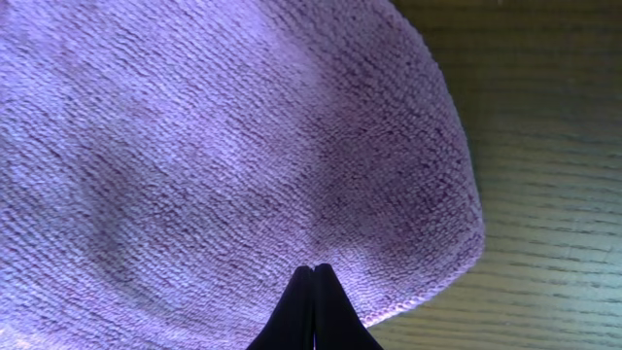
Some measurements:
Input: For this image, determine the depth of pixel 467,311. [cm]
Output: 11.7
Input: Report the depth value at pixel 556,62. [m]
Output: 0.085
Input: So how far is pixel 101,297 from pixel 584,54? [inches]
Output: 6.4
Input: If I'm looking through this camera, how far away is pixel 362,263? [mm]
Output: 100
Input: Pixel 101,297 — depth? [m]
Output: 0.104
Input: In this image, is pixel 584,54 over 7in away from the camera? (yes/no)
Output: no
